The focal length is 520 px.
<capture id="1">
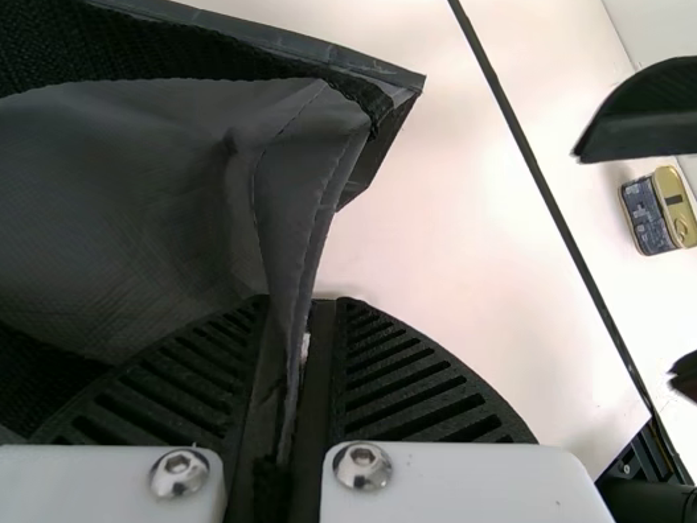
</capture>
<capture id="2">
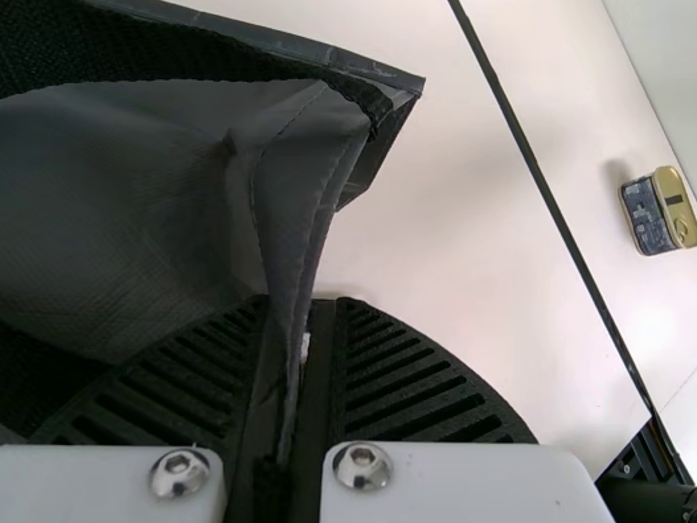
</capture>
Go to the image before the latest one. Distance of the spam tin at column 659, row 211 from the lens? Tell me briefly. 599 mm or so.
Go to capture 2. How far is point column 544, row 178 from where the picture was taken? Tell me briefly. 569 mm from the camera.
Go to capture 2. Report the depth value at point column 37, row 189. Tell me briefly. Point column 37, row 189 sits about 241 mm away.
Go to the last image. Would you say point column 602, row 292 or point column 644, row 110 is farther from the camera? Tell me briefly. Point column 644, row 110 is farther.
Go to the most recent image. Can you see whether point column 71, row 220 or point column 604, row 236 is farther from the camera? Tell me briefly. Point column 604, row 236, by depth.
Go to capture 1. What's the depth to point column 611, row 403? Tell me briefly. About 534 mm from the camera.
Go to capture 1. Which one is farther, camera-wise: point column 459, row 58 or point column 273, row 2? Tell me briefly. It's point column 459, row 58.
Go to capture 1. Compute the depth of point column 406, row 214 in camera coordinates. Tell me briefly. Its depth is about 459 mm.
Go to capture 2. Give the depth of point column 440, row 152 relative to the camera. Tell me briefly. Depth: 500 mm.
